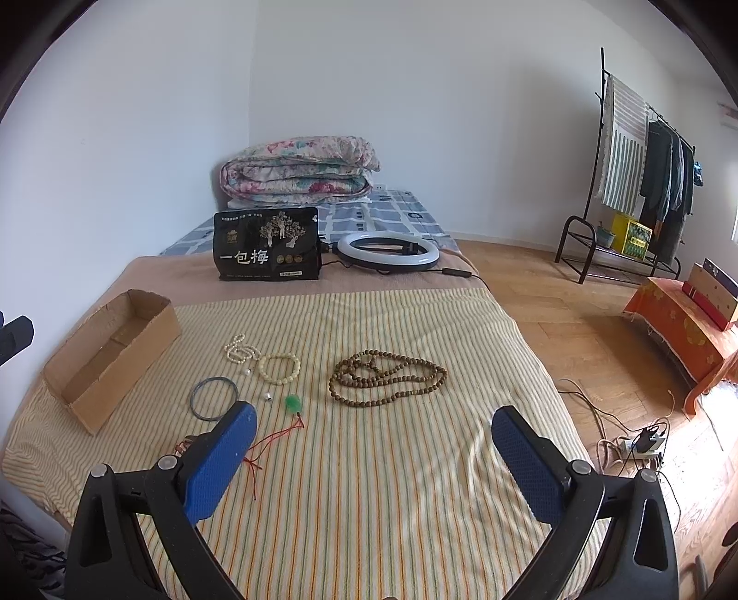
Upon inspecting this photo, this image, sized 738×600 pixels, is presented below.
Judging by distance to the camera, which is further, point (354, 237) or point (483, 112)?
point (483, 112)

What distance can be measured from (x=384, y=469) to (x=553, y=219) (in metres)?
2.207

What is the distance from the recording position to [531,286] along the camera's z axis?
4.378 ft

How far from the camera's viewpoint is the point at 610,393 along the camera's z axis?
0.720 metres

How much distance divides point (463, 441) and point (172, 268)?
0.771 metres

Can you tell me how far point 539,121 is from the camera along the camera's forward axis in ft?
4.323

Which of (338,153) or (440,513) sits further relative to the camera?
(338,153)

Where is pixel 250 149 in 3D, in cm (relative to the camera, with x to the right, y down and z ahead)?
(-55.4, -77.9, 103.8)

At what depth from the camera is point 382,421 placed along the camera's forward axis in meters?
0.311

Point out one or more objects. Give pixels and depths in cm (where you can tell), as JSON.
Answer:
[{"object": "clothes rack", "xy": [645, 176]}, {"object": "green pendant", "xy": [292, 401], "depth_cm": 32.3}, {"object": "necklace", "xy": [387, 378]}, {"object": "orange-covered stand", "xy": [687, 323]}]

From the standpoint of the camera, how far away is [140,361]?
316 millimetres

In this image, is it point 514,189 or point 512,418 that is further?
point 514,189

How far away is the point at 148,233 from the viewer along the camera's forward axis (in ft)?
2.274

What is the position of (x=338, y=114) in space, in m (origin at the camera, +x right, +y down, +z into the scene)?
(-0.200, -1.213, 1.340)

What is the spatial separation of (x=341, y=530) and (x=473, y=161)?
1914 millimetres

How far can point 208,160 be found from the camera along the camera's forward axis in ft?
3.238

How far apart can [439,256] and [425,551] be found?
0.657 m

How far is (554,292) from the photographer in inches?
51.38
